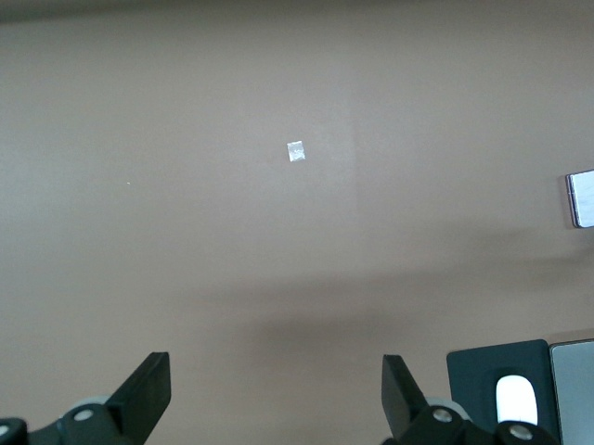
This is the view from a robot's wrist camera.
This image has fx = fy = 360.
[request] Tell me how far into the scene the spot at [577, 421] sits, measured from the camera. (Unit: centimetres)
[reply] 56.3
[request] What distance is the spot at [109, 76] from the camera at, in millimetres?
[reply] 574
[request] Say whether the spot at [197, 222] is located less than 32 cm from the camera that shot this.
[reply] Nope
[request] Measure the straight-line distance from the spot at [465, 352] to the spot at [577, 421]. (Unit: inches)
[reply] 7.8
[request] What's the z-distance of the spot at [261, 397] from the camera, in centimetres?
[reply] 60.1
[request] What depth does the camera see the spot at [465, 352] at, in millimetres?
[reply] 576
